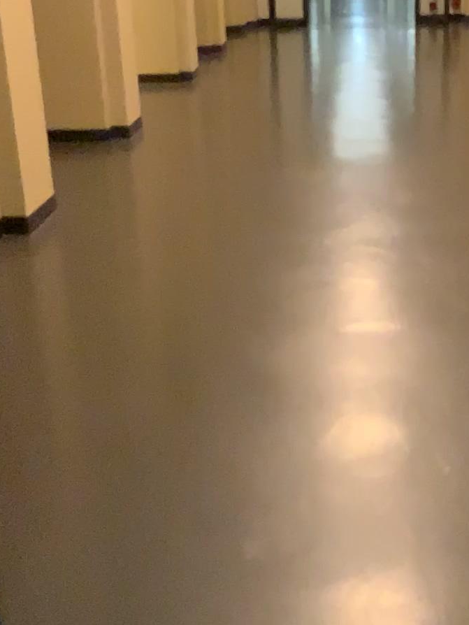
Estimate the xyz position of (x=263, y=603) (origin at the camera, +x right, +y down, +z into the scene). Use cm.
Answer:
(6, 65, 251)

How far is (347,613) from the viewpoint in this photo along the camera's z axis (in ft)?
8.02

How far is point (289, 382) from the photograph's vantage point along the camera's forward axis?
12.2 feet

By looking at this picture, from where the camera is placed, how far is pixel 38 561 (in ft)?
9.01

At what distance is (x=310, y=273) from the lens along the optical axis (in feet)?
15.7

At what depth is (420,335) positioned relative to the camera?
4058 mm

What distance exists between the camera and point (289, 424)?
11.2 ft

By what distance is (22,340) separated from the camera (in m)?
4.23

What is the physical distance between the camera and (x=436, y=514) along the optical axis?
2.84 m

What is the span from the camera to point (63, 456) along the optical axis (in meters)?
3.32

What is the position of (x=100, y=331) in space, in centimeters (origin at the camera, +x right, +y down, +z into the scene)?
(-50, 7, 429)
